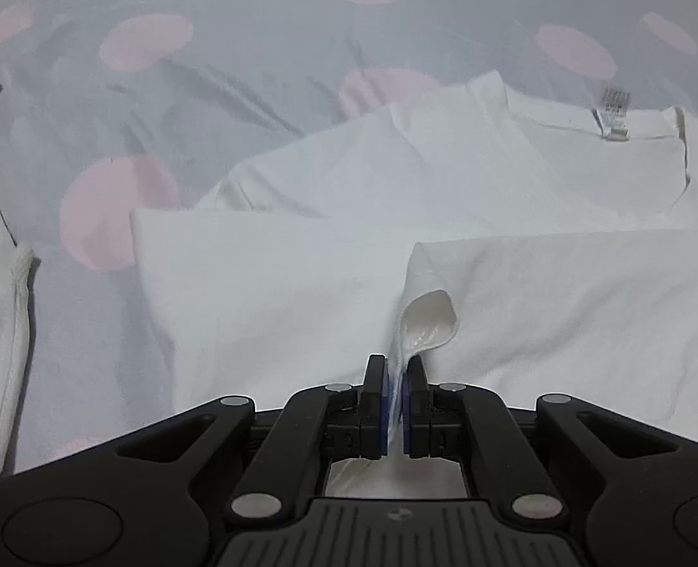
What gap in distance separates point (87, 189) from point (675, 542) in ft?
0.866

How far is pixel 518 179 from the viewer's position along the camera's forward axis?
238 millimetres

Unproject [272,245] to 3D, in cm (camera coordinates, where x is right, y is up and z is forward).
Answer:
(-3.2, 1.6, 19.8)

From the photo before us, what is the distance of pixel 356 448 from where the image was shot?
0.333 ft

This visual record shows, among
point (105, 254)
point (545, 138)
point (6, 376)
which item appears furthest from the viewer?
point (545, 138)

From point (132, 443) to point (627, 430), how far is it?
9.3cm

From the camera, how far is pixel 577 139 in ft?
0.848

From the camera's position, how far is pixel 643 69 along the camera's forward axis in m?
0.305

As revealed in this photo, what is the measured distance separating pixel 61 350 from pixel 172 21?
9.22 inches

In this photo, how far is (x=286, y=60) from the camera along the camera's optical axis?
26.9 cm

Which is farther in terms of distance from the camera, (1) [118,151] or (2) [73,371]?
(1) [118,151]

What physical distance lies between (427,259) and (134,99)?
198 mm

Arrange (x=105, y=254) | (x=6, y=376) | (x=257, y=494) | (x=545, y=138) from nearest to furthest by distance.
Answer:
1. (x=257, y=494)
2. (x=6, y=376)
3. (x=105, y=254)
4. (x=545, y=138)

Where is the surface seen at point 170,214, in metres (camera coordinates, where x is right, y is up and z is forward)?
(-0.078, 0.029, 0.198)

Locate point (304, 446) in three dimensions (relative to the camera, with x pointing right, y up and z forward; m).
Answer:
(-0.008, -0.029, 0.082)

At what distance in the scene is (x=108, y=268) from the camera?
0.204 m

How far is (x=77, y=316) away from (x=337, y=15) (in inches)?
9.86

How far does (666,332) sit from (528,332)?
3.39 inches

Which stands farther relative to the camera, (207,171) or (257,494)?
(207,171)

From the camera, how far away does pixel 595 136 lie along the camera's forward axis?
0.262 m

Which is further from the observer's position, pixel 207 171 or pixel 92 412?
pixel 207 171

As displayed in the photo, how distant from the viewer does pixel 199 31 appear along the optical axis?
280mm

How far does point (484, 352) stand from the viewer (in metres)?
0.178
